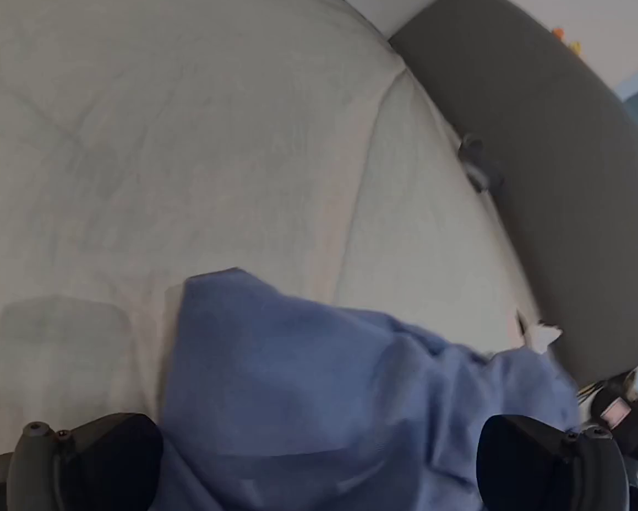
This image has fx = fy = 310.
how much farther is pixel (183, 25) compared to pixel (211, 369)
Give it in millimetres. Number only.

101

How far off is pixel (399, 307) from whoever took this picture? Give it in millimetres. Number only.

214

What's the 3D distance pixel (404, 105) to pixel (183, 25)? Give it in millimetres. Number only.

467

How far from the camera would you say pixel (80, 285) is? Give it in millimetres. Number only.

85

